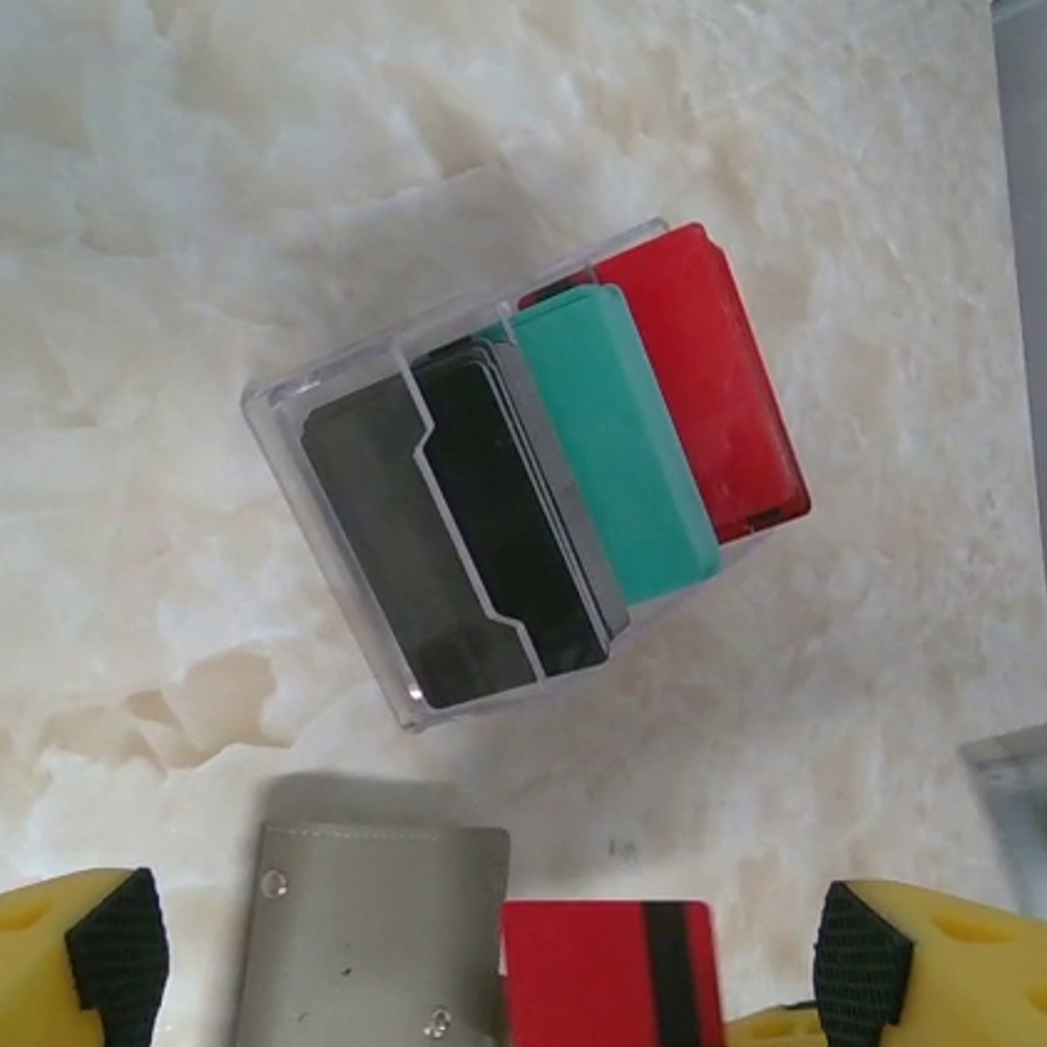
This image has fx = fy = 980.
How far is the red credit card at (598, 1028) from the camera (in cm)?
24.2
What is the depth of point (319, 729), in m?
0.266
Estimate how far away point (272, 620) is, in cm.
25.9
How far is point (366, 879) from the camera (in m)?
0.250
